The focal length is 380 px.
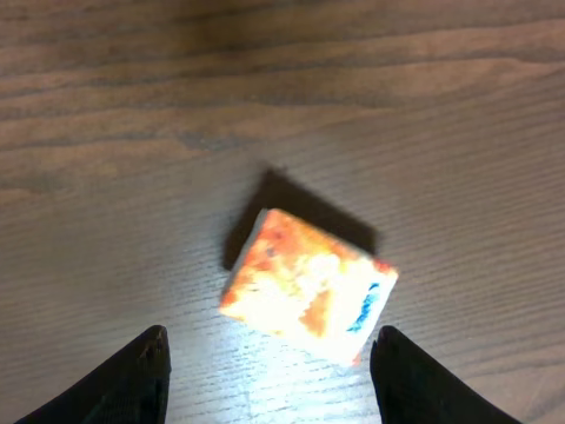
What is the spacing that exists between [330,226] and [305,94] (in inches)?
2.74

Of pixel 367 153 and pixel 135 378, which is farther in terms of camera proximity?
pixel 367 153

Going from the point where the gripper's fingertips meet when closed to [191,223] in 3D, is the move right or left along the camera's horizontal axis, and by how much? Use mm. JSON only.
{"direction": "left", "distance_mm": 44}

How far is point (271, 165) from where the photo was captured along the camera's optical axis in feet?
0.645

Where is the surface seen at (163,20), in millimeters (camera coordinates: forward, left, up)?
(178, 57, 91)

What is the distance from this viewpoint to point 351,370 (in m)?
0.225

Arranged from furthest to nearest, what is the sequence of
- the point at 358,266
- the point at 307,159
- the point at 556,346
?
the point at 556,346 > the point at 307,159 > the point at 358,266

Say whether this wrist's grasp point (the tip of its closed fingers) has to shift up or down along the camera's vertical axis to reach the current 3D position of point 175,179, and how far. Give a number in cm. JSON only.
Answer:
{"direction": "up", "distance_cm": 5.0}

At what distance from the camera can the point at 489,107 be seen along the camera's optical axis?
203mm

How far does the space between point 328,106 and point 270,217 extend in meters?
0.066

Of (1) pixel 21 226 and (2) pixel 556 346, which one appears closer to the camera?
(1) pixel 21 226

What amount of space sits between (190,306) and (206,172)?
0.074 meters

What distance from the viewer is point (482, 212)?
0.214 m

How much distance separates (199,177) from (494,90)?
0.160 metres

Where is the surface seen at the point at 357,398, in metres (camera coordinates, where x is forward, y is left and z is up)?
(0.230, -0.045, -0.112)

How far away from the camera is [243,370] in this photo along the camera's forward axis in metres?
0.218

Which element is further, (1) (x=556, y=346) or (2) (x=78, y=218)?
(1) (x=556, y=346)

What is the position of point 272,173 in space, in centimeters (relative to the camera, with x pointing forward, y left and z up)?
(19.7, 0.5, 2.0)

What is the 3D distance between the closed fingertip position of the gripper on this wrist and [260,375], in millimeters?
139

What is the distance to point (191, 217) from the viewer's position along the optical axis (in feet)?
0.650

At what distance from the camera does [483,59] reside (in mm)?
198

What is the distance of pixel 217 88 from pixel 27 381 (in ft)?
0.629

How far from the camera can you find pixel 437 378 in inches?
2.63

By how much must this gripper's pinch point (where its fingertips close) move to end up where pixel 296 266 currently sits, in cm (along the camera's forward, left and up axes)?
(8.2, -1.0, 0.9)

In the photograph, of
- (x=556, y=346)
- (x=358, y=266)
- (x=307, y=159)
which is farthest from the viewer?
(x=556, y=346)

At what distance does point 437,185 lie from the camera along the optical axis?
0.684 ft

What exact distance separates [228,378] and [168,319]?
50 millimetres
